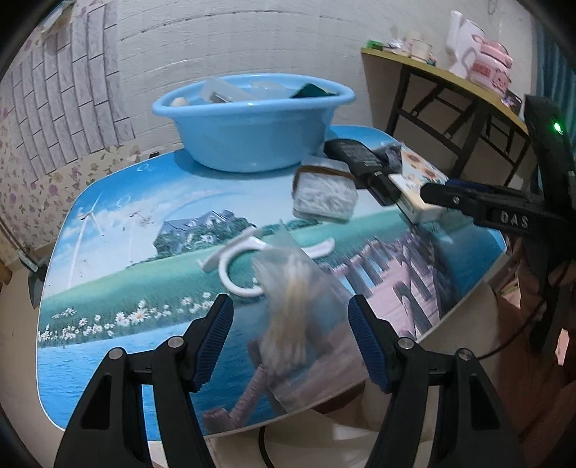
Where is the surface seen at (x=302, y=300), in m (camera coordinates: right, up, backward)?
(0.009, -0.039, -0.143)

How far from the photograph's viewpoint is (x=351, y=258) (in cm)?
17.2

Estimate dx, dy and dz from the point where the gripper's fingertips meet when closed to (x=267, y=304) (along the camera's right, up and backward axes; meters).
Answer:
(-0.015, -0.008, -0.013)

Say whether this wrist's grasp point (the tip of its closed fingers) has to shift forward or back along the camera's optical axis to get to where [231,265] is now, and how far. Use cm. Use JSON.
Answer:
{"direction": "forward", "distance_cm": 3.2}

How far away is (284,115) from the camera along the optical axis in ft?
0.56

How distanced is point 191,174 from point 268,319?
20.5 cm

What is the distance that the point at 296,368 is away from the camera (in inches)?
4.58

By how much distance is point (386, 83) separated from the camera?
731 millimetres

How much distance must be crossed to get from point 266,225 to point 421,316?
149 mm

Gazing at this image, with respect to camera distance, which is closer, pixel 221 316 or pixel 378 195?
pixel 221 316

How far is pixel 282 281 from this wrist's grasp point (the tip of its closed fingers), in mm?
17

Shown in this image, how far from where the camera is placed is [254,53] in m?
0.54

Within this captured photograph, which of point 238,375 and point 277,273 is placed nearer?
point 238,375

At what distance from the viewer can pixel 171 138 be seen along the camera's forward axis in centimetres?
67.6

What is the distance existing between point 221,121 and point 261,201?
8.7 centimetres

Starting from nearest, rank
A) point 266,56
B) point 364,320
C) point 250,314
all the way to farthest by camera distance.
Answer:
point 364,320
point 250,314
point 266,56

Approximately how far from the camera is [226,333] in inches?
3.79

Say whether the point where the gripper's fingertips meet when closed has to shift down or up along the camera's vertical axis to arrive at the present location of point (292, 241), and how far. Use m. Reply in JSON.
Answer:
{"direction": "up", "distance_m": 0.035}

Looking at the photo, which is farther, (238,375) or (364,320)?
(238,375)

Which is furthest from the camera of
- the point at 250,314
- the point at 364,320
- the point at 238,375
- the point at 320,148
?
the point at 320,148

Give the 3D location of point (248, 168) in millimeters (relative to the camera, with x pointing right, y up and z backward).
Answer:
(-45, 79, -229)

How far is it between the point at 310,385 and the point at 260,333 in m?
0.05

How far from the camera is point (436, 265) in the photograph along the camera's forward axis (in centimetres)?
17.0

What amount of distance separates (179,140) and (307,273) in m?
0.80

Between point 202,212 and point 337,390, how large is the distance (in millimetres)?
188

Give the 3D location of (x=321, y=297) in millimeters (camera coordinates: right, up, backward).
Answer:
(22, -39, -149)

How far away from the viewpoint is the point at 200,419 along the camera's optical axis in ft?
0.29
